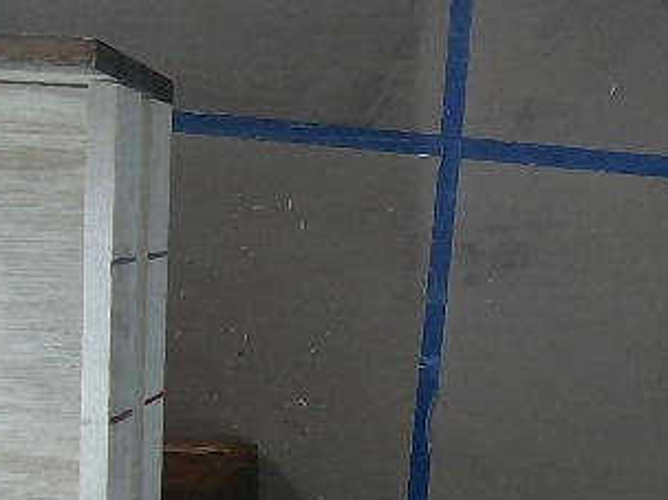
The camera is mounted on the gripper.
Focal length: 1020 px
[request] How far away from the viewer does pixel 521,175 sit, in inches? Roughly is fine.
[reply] 19
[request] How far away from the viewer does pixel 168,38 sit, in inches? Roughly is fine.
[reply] 19
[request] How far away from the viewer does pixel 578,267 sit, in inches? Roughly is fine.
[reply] 19
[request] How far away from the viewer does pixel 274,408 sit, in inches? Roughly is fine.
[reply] 20
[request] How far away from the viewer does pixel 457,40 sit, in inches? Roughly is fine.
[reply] 19
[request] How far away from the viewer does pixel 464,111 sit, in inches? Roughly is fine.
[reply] 19
